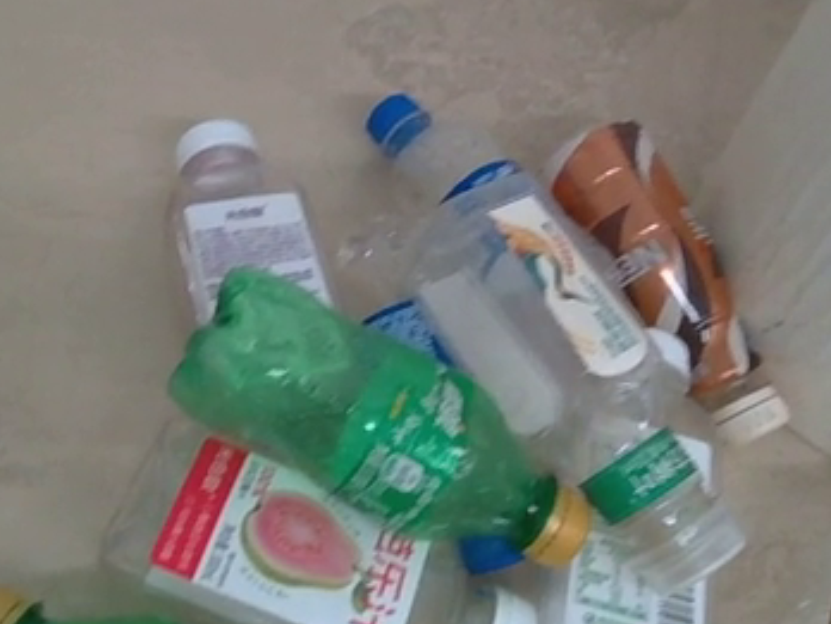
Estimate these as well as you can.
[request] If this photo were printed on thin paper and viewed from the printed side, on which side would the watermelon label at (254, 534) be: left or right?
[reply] left
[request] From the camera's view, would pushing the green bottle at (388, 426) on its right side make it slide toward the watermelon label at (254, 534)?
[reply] yes
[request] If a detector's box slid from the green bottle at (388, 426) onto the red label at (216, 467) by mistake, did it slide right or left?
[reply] left
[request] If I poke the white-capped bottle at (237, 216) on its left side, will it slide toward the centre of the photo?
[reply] yes
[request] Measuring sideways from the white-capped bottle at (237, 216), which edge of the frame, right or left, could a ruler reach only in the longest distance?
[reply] right
